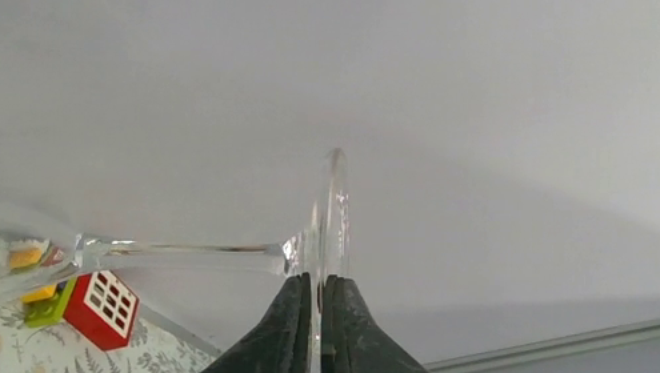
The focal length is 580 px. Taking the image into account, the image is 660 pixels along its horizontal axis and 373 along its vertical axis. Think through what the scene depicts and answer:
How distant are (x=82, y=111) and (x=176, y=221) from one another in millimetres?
173

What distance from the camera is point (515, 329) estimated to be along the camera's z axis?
0.970 metres

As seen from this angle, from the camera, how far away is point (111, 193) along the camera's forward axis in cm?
53.1

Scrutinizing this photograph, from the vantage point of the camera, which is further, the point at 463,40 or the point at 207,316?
the point at 207,316

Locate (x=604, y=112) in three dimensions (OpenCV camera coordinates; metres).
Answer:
(0.242, -0.065, 0.506)

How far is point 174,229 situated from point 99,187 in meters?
0.097

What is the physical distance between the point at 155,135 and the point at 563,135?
36.2 cm

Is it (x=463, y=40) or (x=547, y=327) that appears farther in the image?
(x=547, y=327)

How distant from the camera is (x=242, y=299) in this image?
2.509 ft

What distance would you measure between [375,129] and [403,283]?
1.070ft

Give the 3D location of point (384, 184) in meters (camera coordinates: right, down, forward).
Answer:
(0.054, -0.001, 0.565)

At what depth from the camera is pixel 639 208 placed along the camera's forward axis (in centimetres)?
66.0

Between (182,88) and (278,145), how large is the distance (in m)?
0.101

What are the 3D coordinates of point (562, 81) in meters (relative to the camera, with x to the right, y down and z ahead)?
(0.188, -0.084, 0.467)

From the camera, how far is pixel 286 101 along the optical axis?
1.494ft

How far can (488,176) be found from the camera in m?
0.572

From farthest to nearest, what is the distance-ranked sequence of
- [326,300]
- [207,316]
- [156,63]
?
1. [207,316]
2. [156,63]
3. [326,300]

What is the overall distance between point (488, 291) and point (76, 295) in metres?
0.544

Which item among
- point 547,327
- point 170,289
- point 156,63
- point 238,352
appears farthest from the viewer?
point 547,327

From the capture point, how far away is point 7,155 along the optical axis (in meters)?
0.473

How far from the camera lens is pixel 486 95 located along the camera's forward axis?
47.2cm

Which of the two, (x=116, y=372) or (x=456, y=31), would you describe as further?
(x=116, y=372)

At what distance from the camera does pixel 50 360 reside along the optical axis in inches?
21.42
